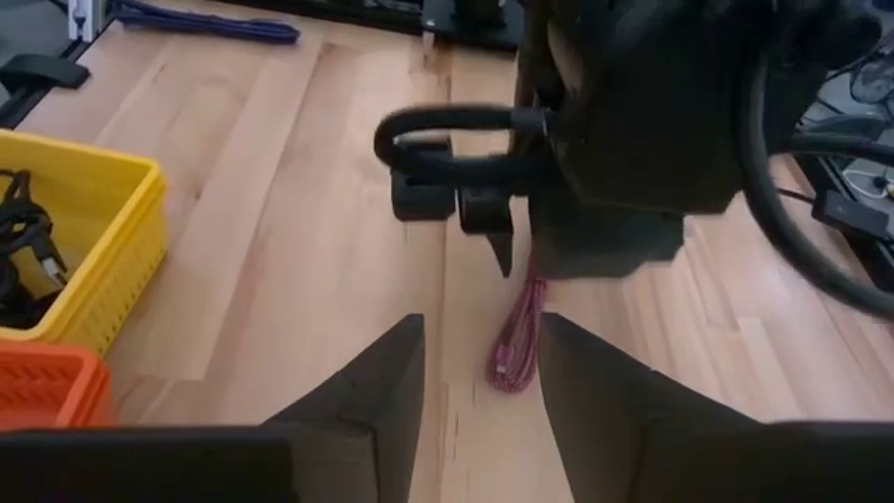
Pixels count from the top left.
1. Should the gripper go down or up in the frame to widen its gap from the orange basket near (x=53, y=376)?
up
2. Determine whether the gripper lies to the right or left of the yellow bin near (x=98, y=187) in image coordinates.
right
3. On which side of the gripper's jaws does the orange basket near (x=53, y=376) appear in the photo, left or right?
left
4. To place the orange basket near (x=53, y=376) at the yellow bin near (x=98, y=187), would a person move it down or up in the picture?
up
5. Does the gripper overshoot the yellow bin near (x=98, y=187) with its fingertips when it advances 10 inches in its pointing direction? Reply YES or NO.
YES
